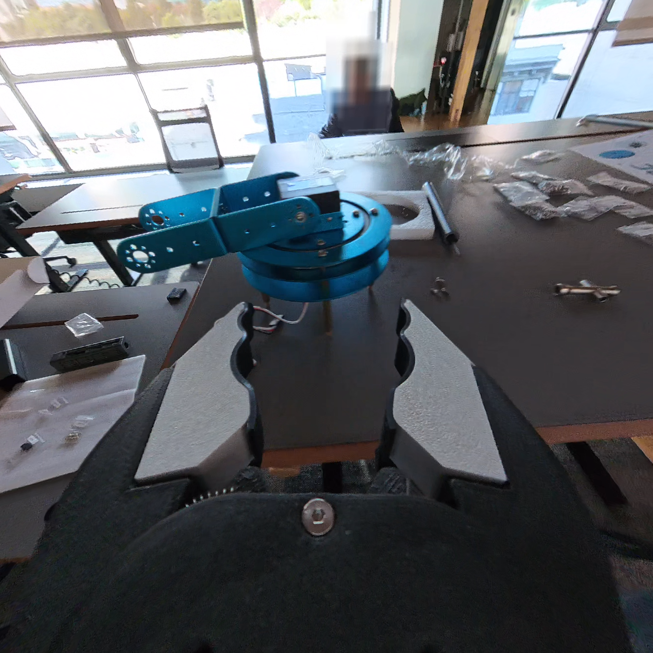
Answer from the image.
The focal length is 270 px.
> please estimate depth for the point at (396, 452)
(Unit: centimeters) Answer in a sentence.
The camera sees the point at (396, 452) at a depth of 7.2 cm.
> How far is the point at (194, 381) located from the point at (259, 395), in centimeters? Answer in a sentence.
The straight-line distance between the point at (194, 381) and the point at (259, 395) is 11.2 cm.
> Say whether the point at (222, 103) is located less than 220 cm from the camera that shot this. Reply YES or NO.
NO.
